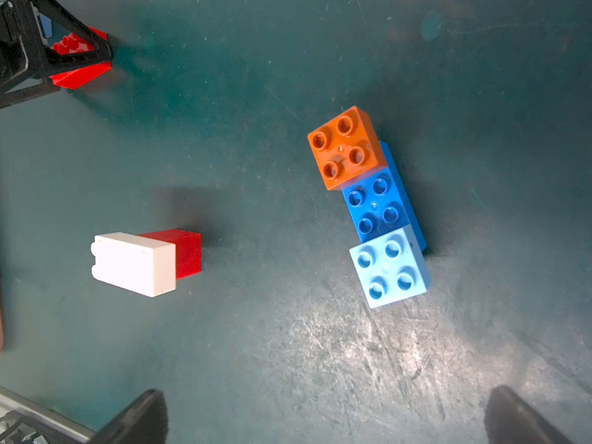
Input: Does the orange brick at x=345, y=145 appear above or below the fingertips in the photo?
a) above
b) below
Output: a
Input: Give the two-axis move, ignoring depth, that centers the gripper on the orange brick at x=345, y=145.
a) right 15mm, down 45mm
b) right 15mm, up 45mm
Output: b
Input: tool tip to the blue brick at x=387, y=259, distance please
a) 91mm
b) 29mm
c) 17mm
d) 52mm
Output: a
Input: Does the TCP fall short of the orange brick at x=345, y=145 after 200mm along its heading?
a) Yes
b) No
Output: b
